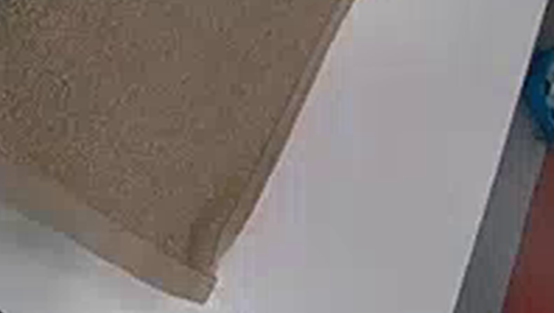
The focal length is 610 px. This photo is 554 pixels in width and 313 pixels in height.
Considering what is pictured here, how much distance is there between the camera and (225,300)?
0.33m

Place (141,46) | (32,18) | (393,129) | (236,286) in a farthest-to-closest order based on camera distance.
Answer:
(393,129) > (236,286) > (141,46) > (32,18)

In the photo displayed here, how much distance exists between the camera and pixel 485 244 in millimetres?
1955

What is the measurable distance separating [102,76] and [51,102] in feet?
0.08

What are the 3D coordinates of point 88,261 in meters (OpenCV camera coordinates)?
(-0.087, 0.048, 0.275)

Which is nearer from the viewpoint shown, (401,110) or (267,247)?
(267,247)

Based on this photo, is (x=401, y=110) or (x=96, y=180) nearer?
(x=96, y=180)

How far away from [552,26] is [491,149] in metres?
1.86

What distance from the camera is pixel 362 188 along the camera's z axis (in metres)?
0.39

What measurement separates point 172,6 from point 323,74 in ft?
0.36

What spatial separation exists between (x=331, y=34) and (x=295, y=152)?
0.233 feet

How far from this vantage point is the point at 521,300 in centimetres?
212.0

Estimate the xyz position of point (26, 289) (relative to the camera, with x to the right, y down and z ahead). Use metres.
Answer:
(-0.109, 0.058, 0.259)

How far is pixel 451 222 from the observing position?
1.459ft

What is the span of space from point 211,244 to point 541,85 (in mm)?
1922

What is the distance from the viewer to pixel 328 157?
0.37 metres

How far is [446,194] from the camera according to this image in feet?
1.44

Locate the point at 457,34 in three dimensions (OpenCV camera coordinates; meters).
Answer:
(0.127, -0.087, 0.437)

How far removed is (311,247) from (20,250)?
0.553 feet

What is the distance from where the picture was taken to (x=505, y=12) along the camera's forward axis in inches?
18.56

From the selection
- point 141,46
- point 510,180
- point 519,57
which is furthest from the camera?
point 510,180

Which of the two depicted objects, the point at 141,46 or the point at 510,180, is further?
the point at 510,180

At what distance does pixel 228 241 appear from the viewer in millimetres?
303
